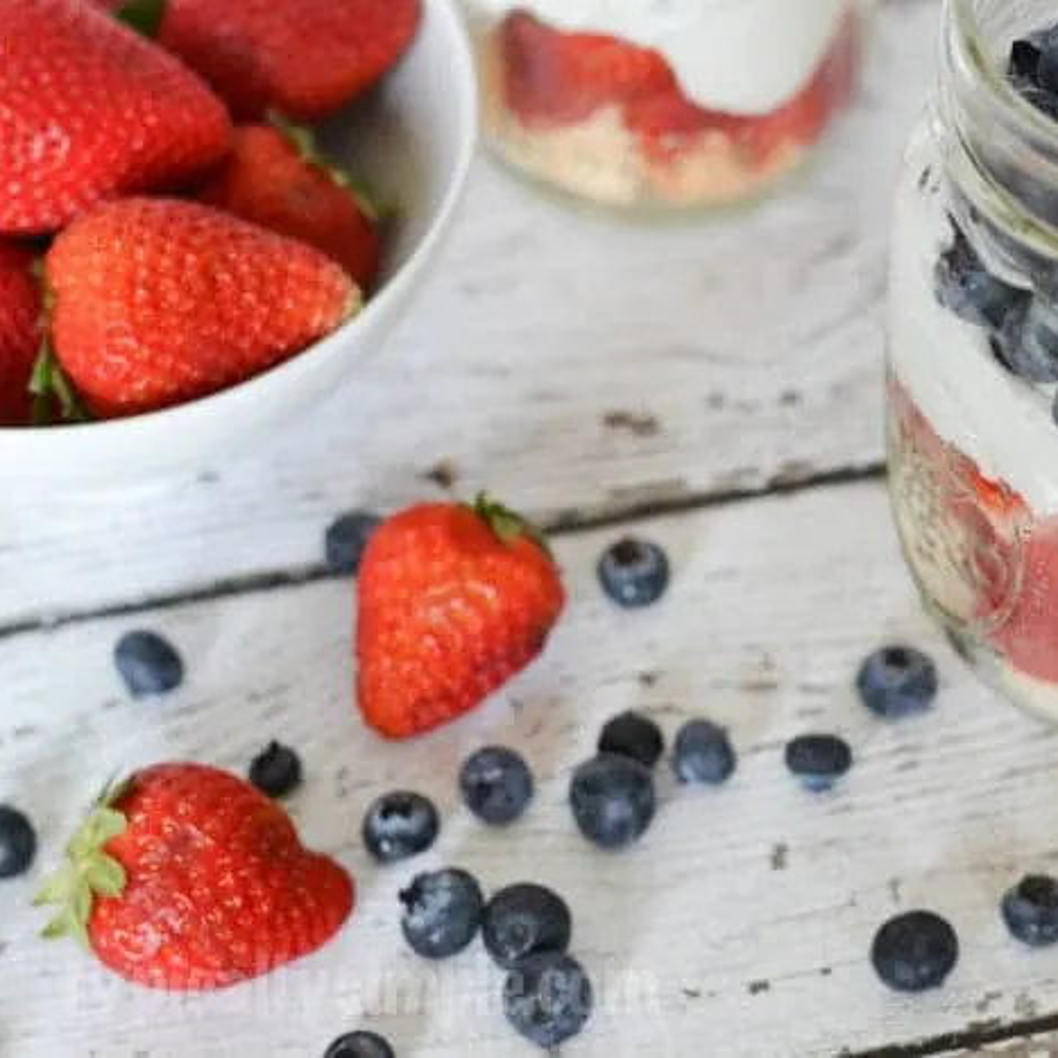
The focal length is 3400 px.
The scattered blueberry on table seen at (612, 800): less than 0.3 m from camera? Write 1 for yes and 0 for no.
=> 0
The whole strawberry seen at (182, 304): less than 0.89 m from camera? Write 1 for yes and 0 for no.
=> 1
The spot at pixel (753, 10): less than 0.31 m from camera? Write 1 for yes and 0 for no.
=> 0
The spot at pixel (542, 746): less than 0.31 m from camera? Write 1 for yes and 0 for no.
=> 0
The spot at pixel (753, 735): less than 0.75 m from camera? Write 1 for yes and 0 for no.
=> 1
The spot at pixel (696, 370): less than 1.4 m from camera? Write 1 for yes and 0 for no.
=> 1
